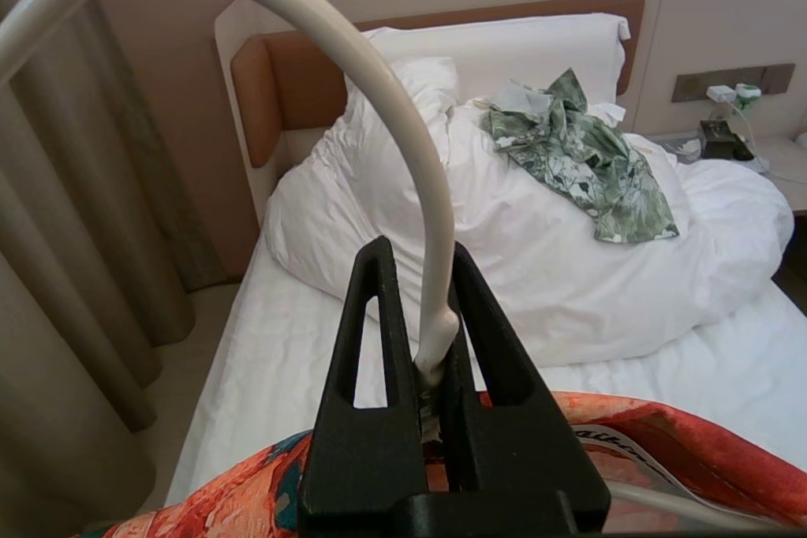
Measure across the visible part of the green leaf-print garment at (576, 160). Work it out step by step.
Real span ≈ 41.4 cm
Edge pixels: (512, 82), (642, 241)
Span in pixels = √((642 - 512)² + (241 - 82)²) = 205 px
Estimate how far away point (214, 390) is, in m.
1.047
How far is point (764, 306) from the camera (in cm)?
104.5
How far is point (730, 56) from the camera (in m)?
1.620
